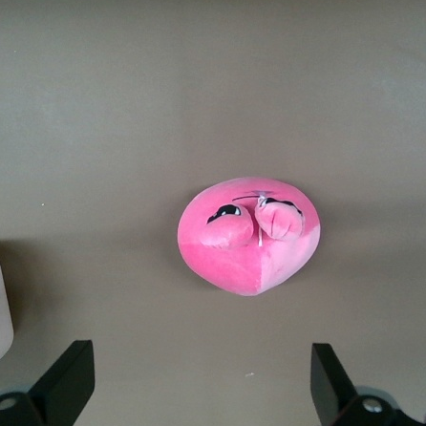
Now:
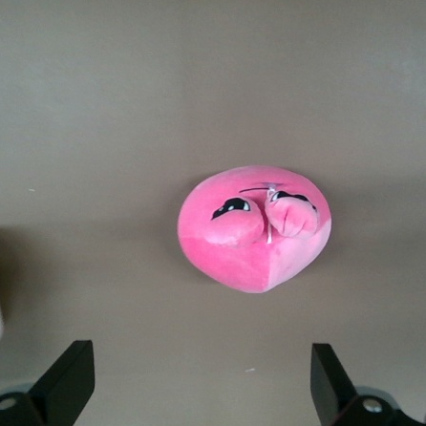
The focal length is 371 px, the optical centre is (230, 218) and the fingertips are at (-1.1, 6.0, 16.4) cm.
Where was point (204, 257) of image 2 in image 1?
[201, 261]
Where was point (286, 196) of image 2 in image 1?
[273, 201]
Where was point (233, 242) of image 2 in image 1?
[225, 243]
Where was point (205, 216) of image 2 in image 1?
[201, 222]
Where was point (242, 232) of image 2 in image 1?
[233, 234]
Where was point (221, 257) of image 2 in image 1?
[216, 260]
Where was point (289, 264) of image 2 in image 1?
[280, 266]
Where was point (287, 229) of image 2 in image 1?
[274, 231]
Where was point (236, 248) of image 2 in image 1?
[229, 249]
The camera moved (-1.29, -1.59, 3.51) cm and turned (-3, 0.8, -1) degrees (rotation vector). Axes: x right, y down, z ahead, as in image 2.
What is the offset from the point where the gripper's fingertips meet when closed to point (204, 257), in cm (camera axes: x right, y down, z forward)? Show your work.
Match in image 1: (201, 261)
Lens distortion: small
Corrected for the turn = (201, 261) rotated by (3, -0.8, 1) degrees = (195, 241)
Disparity in y = 241 − 257 = -16 px
Pixels from centre = 241 − 218 = 23 px
Depth = (focal length × move down − pixels from centre × move ahead) / disparity = (371 × (-1.59) − 23 × 3.51) / (-16) = (-589.89 − 80.73) / (-16) = -670.62 / (-16) = 41.9 cm
Right of the camera = (x − centre x) × depth / focal length = (204 − 230) × 41.9 / 371 = -2.9 cm
Down from the camera = (y − centre y) × depth / focal length = (257 − 218) × 41.9 / 371 = 4.4 cm
From the fingertips = (right, down, depth) − fingertips = (-2.9, 4.4, 41.9) − (-1.1, 6.0, 16.4) = (-1.8, -1.6, 25.5) cm
If I closed now, would that point be between the fingertips? no
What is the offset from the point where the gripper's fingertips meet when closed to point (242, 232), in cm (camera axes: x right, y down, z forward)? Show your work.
Match in image 1: (233, 234)
Lens distortion: small
Corrected for the turn = (233, 234) rotated by (3, -0.8, 1) degrees = (228, 215)
Disparity in y = 215 − 232 = -17 px
Pixels from centre = 215 − 218 = -3 px
Depth = (focal length × move down − pixels from centre × move ahead) / disparity = (371 × (-1.59) − (-3) × 3.51) / (-17) = (-589.89 − (-10.53)) / (-17) = -579.36 / (-17) = 34.1 cm
Right of the camera = (x − centre x) × depth / focal length = (242 − 230) × 34.1 / 371 = 1.1 cm
Down from the camera = (y − centre y) × depth / focal length = (232 − 218) × 34.1 / 371 = 1.3 cm
From the fingertips = (right, down, depth) − fingertips = (1.1, 1.3, 34.1) − (-1.1, 6.0, 16.4) = (2.2, -4.7, 17.7) cm
If I closed now, would that point be between the fingertips? no
